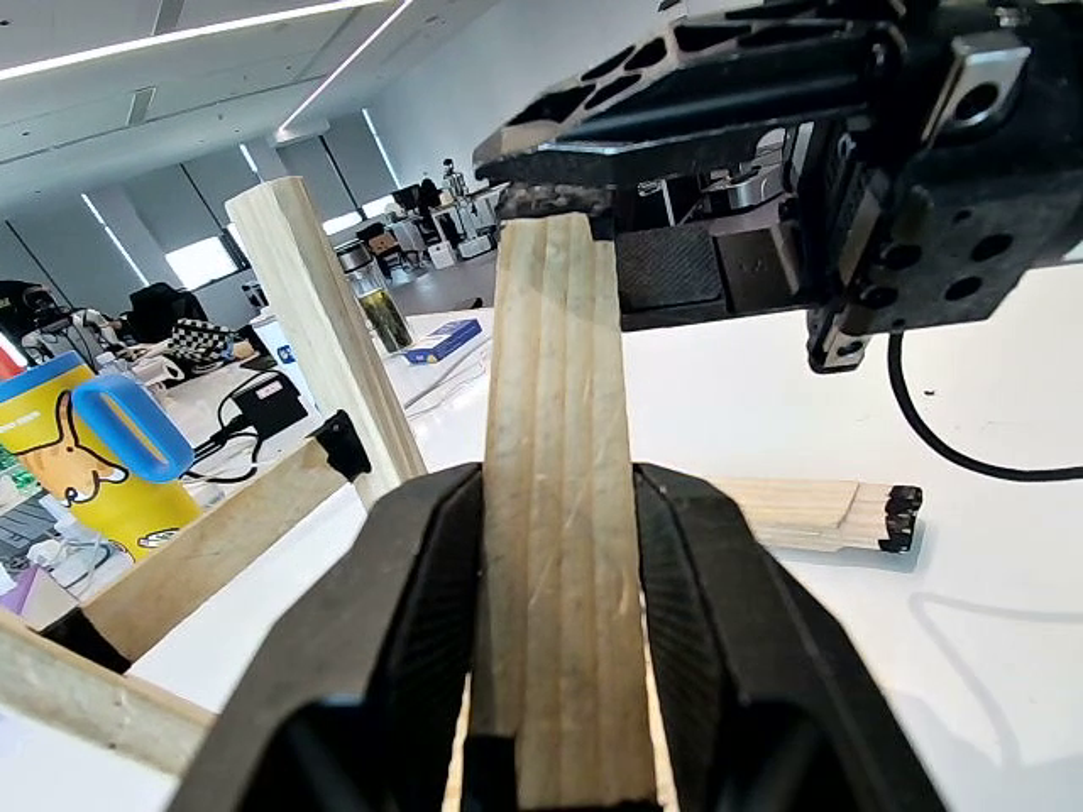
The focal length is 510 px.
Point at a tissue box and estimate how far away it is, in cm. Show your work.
Location: (445, 339)
Endpoints: (410, 361), (476, 321)
Size in the image = √((476 - 410)² + (361 - 321)²) = 77 px
Physical size ≈ 11.8 cm
Distance from the camera = focal length · physical size / size in the image = 510 · 11.8 / 77 = 78.2 cm
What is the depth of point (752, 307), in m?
0.128
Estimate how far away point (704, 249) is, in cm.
13.4
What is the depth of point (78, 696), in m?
0.141
